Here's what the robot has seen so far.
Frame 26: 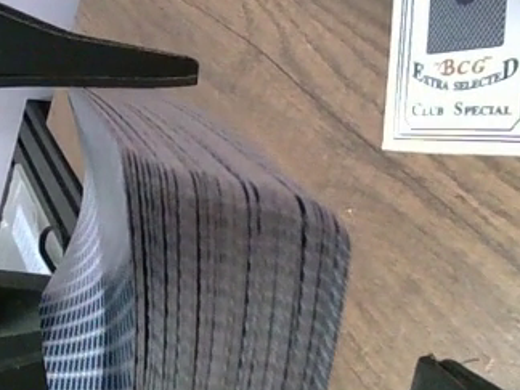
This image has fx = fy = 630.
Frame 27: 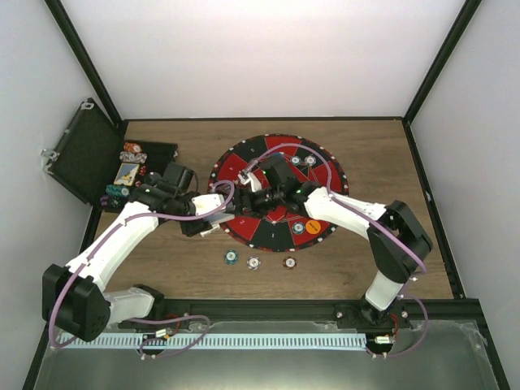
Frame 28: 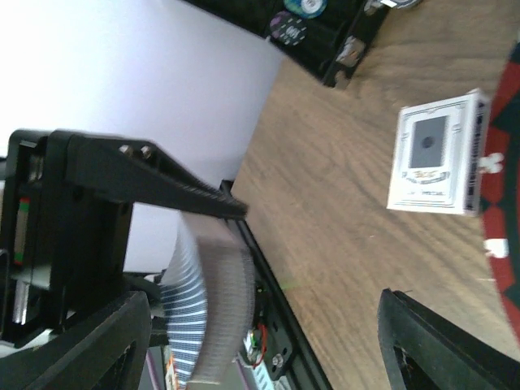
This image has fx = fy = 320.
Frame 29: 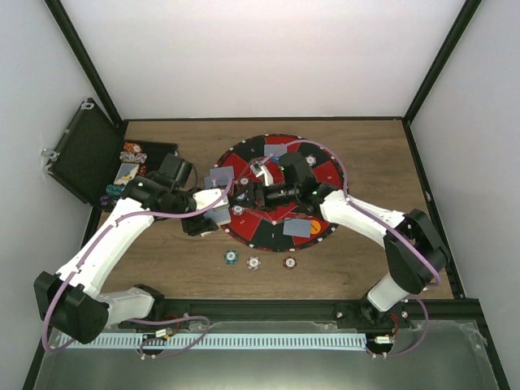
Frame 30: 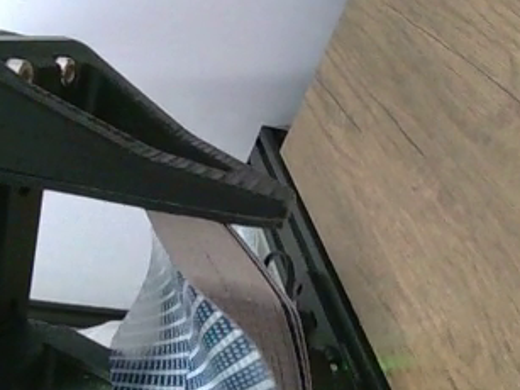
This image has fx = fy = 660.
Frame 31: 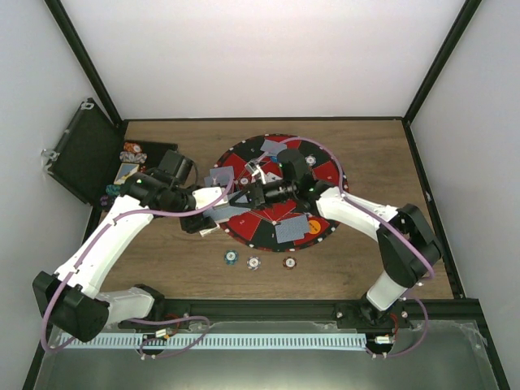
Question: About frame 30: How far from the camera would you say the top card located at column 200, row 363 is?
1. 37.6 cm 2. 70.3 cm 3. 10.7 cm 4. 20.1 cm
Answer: 3

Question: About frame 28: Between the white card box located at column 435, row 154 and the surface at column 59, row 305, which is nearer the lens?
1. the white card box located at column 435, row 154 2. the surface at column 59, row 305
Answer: 2

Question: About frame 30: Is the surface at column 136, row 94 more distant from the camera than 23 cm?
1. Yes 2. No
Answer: 2

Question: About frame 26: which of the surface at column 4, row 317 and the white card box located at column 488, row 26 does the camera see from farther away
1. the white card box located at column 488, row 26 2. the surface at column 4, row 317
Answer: 1

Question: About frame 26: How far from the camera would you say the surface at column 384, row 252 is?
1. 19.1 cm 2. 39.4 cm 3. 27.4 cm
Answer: 3

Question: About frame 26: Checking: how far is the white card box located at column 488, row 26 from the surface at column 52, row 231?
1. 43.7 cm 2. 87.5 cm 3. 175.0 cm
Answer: 1

